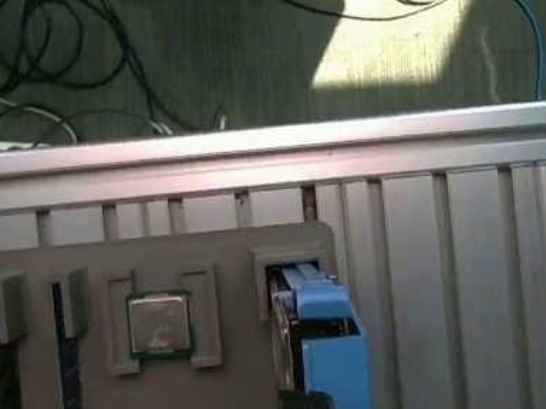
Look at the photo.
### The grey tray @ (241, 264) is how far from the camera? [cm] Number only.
32.6

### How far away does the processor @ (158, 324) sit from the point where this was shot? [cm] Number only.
31.4

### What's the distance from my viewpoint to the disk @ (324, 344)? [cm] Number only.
17.8

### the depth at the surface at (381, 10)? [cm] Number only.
117.4

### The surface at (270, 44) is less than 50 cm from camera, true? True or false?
false

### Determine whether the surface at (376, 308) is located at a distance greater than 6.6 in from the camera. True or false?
true

